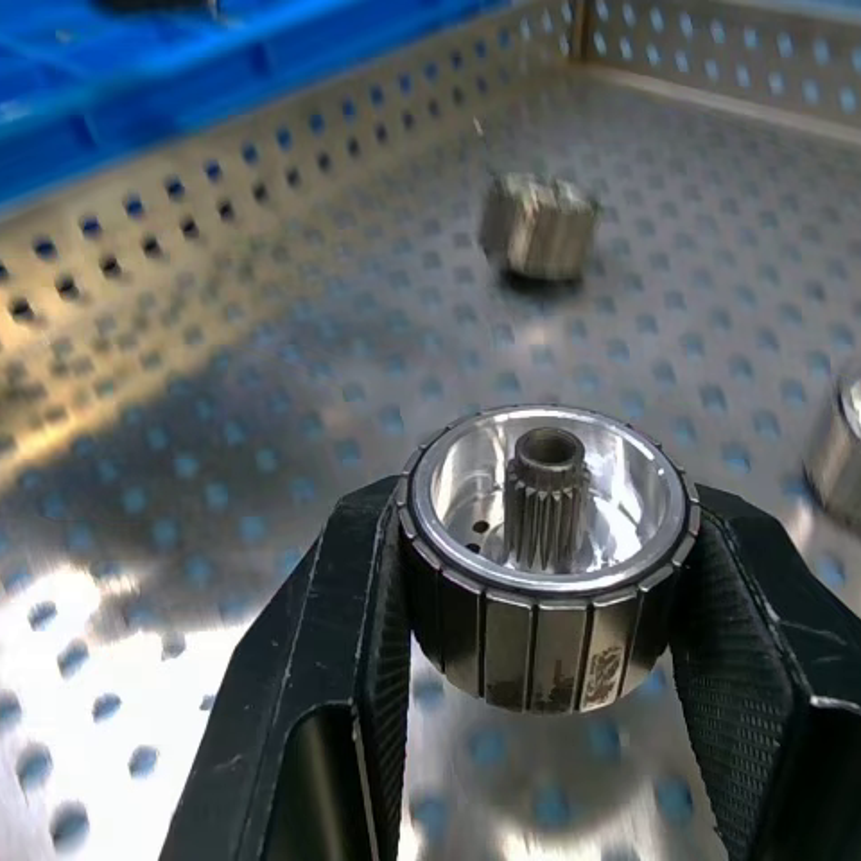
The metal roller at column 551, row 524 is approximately 31 mm in width.
